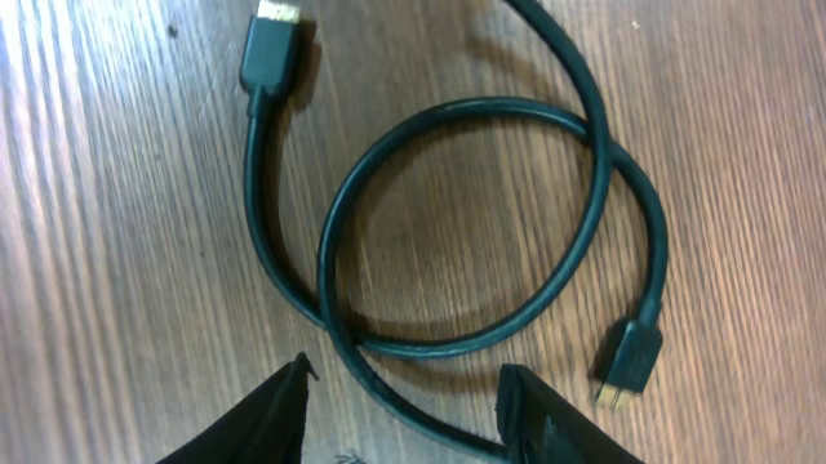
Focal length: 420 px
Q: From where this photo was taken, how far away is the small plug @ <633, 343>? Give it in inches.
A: 5.0 in
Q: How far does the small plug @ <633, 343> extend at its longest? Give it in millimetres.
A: 29 mm
